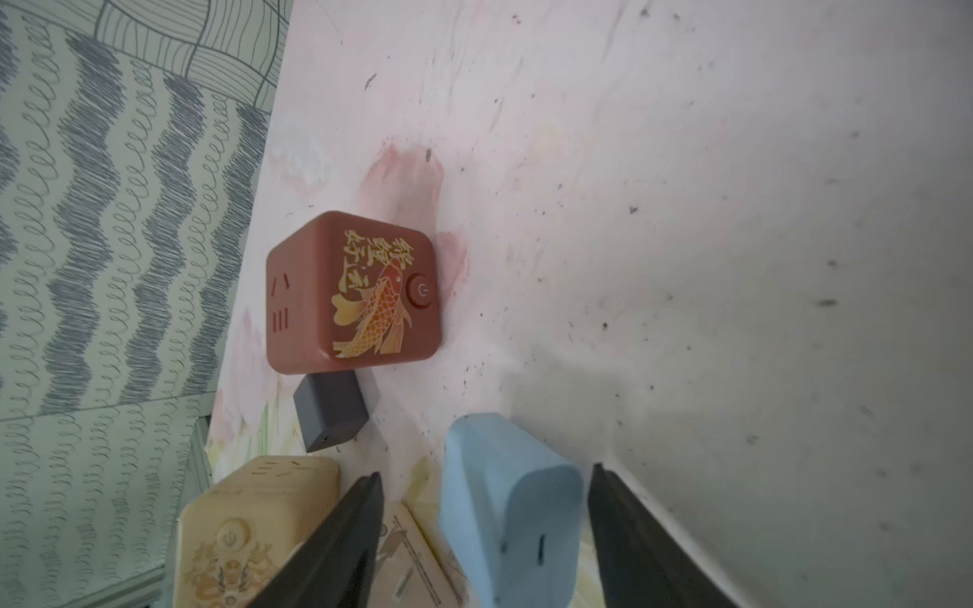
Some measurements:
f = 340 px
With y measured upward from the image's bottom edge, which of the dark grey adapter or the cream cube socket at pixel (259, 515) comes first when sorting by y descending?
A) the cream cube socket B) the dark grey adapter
B
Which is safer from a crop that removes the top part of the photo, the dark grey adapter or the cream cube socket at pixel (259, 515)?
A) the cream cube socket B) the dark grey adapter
A
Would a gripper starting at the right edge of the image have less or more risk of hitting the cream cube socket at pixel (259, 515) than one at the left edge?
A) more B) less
B
